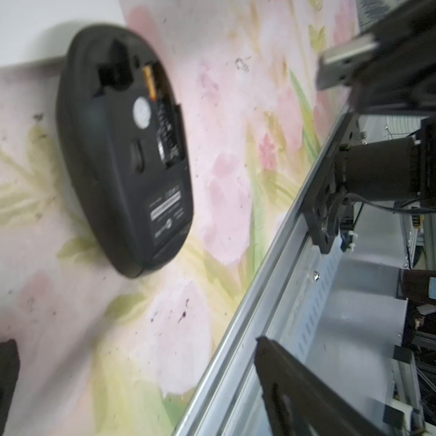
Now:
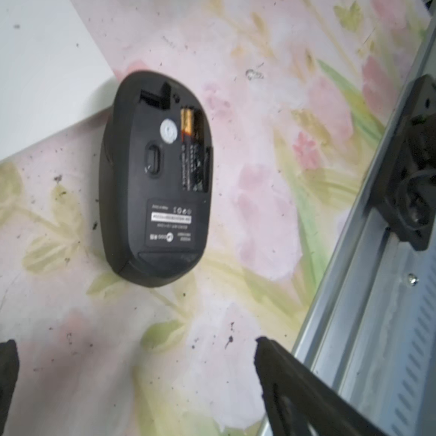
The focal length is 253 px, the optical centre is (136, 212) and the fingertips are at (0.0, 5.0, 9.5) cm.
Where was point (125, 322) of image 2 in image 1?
[92, 292]
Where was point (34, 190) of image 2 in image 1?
[7, 124]
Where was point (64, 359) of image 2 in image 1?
[22, 327]
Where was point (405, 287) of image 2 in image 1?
[310, 281]
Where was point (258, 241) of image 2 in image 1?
[219, 227]
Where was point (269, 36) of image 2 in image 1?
[260, 31]
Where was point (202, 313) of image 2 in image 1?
[164, 289]
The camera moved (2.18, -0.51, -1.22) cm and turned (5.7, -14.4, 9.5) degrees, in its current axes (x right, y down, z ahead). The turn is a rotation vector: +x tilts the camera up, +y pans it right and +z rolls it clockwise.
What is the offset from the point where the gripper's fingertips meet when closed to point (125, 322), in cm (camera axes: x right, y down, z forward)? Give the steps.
In image 1: (92, 292)
Lens distortion: small
Without the rotation = (92, 292) rotated by (-5.7, 14.4, -9.5) degrees = (172, 321)
Parallax in x = 172 - 125 = 47 px
Pixels from centre = 172 - 136 = 36 px
Depth = (focal length * move right - pixels from centre * move ahead) / parallax = (253 * 2.18 - 36 * (-1.22)) / 47 = (551.54 - (-43.92)) / 47 = 595.46 / 47 = 12.7 cm
Right of the camera: about -0.6 cm
Down from the camera: about 5.2 cm
Offset = (right, down, depth) - fingertips = (-0.6, 5.2, 12.7) - (0.0, 5.0, 9.5) = (-0.6, 0.2, 3.2) cm
Between the fingers? no
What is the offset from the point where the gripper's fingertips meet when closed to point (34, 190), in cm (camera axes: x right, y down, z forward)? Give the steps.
In image 1: (7, 124)
Lens distortion: small
Without the rotation = (7, 124) rotated by (-5.7, 14.4, -9.5) degrees = (72, 173)
Parallax in x = 72 - 34 = 38 px
Pixels from centre = 72 - 136 = -64 px
Depth = (focal length * move right - pixels from centre * move ahead) / parallax = (253 * 2.18 - (-64) * (-1.22)) / 38 = (551.54 - 78.08) / 38 = 473.46 / 38 = 12.5 cm
Right of the camera = (x - centre x) * depth / focal length = (34 - 136) * 12.5 / 253 = -5.0 cm
Down from the camera = (y - centre y) * depth / focal length = (190 - 212) * 12.5 / 253 = -1.1 cm
Offset = (right, down, depth) - fingertips = (-5.0, -1.1, 12.5) - (0.0, 5.0, 9.5) = (-5.0, -6.1, 3.0) cm
Between the fingers? no
